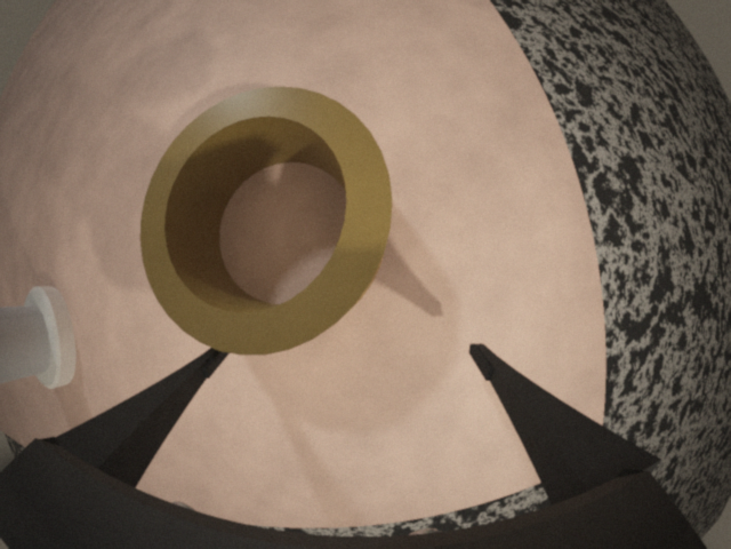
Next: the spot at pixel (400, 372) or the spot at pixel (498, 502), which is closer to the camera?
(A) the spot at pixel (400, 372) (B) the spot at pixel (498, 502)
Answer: (A)
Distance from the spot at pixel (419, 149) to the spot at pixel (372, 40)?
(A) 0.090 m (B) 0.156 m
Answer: (A)
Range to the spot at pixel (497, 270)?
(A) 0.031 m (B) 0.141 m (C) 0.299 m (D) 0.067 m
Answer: (B)
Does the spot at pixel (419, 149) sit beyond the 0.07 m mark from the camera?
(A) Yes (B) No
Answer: (A)
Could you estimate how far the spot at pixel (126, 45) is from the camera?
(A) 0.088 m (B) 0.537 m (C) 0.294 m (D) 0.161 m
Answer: (D)
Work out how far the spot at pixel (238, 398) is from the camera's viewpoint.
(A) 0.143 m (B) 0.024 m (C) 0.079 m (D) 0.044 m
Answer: (A)
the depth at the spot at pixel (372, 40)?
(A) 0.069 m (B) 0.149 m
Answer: (B)
